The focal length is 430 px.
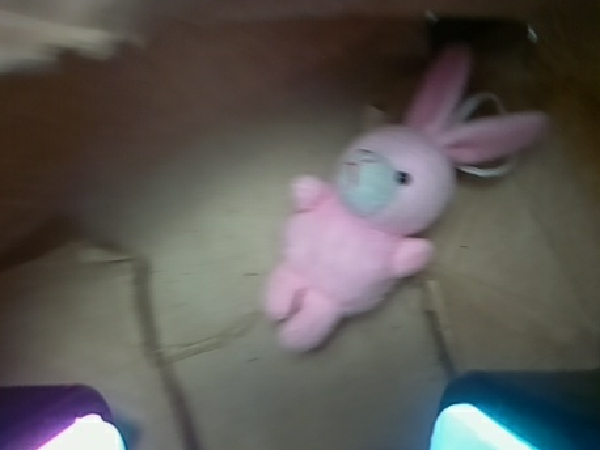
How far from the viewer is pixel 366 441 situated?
15.1cm

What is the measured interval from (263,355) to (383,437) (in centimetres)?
5.2

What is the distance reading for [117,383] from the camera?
155mm

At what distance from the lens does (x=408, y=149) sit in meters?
0.129

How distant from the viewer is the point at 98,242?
0.165 metres

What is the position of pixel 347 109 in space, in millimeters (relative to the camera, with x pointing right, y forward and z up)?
(19, 175, 45)

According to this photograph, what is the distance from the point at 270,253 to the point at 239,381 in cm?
5.0

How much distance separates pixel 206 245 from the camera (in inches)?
6.53

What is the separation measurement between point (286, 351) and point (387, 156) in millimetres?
80

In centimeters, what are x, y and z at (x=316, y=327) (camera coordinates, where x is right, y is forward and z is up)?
(0.5, 13.7, -3.3)

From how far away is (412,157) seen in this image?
0.421 feet

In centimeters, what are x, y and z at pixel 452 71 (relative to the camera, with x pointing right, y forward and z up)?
(4.8, 14.0, 4.8)

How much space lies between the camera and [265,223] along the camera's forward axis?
0.167 meters

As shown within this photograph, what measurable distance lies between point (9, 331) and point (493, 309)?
0.188m

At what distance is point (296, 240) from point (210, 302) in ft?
0.157

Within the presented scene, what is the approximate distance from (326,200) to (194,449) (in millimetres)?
103

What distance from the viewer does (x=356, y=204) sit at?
0.428 feet

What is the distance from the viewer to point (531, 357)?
156 millimetres
